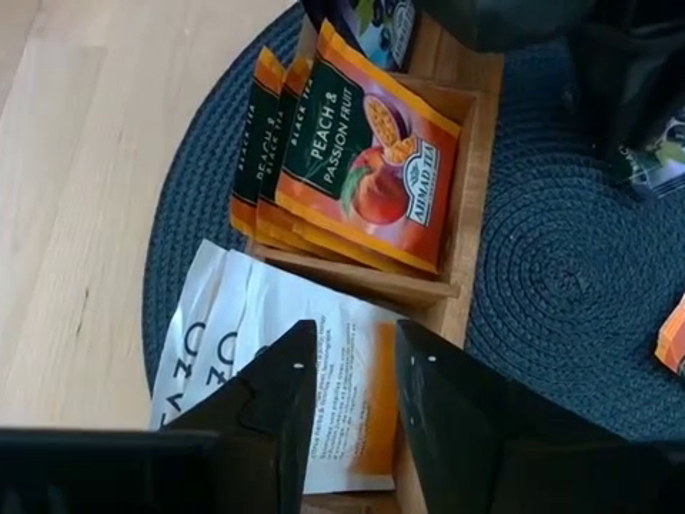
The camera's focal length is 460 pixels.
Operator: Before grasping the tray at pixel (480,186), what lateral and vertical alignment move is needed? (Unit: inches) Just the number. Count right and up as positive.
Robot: [2.1, 1.0]
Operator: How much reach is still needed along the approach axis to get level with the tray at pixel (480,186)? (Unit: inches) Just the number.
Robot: 2.6
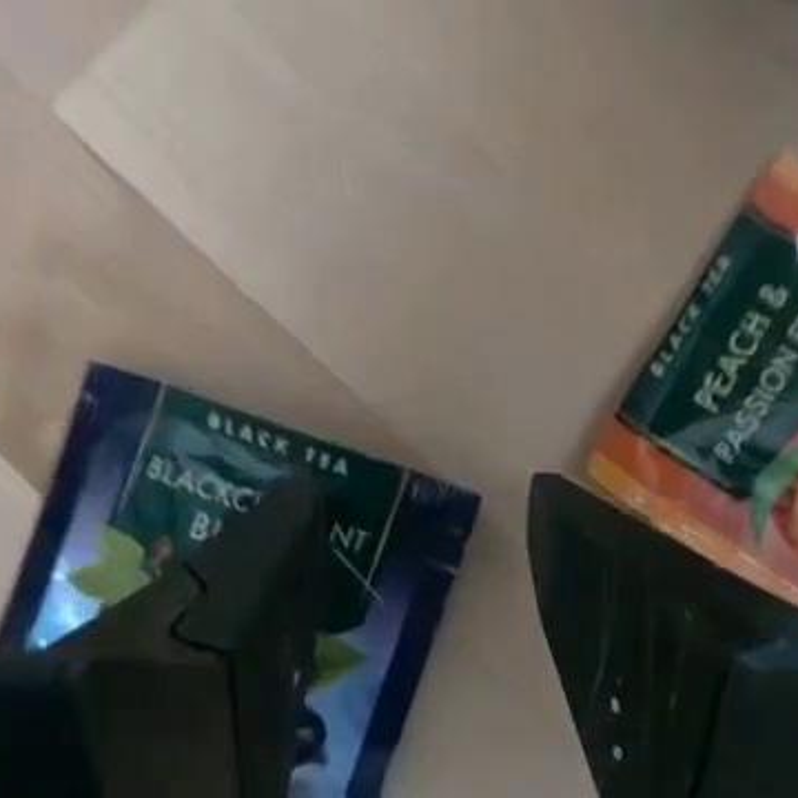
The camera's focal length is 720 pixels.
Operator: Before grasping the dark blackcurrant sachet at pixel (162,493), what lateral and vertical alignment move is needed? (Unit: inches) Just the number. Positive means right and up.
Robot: [-1.7, 0.0]
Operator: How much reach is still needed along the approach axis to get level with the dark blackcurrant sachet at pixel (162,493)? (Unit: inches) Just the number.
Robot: 0.3
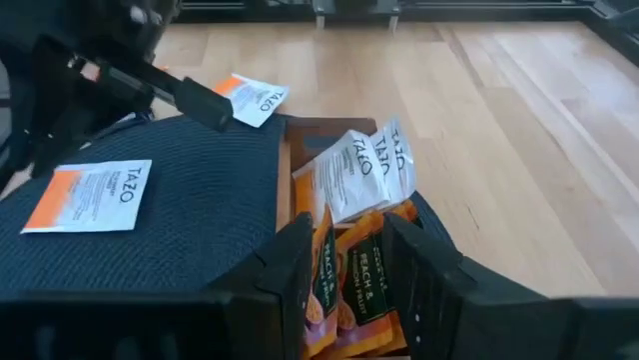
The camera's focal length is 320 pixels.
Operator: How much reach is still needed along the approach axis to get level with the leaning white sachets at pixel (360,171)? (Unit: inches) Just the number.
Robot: 4.6
